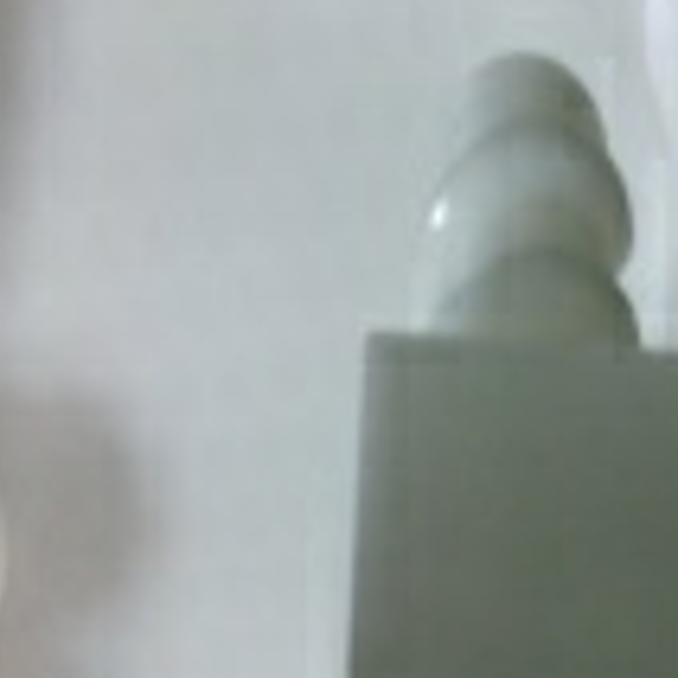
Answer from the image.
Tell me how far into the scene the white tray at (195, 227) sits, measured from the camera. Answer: 185 millimetres
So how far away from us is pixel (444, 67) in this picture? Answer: 173 millimetres
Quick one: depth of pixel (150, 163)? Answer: 183 millimetres
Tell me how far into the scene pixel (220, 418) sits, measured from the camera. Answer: 193 millimetres
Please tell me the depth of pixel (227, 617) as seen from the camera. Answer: 203 millimetres
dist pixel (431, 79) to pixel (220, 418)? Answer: 54 millimetres
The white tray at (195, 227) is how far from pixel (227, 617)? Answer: 46 millimetres
